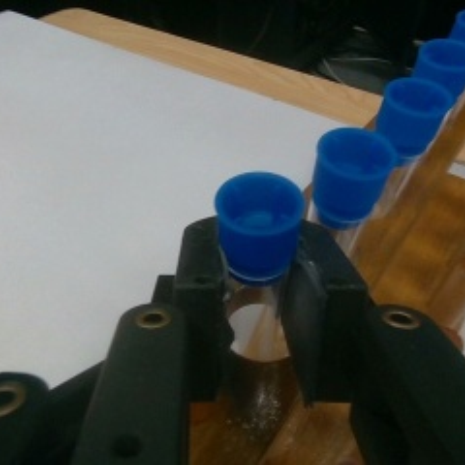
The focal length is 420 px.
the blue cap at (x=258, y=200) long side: 0.9 inches
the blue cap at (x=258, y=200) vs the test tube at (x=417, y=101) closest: The blue cap
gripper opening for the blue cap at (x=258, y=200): 0.5 inches
